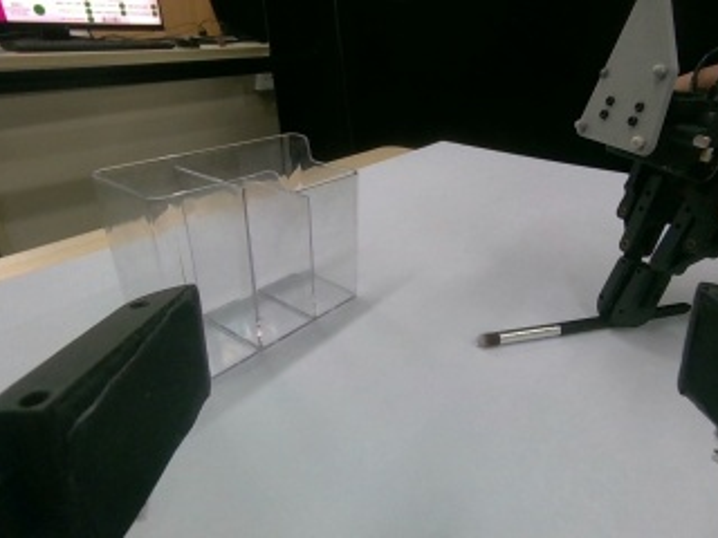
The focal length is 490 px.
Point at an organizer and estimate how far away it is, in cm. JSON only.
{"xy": [232, 216], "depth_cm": 22.8}
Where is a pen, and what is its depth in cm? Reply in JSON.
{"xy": [577, 326], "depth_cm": 29.8}
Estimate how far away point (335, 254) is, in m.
0.298
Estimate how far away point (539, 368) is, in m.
0.268
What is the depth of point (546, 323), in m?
0.296
